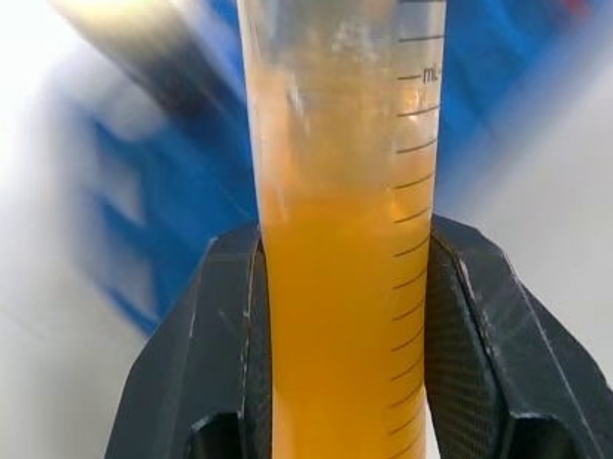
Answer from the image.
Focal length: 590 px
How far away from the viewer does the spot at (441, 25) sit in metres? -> Approximately 0.075 m.
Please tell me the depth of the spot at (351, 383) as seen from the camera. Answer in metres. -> Approximately 0.086 m.
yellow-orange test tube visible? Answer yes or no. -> Yes.
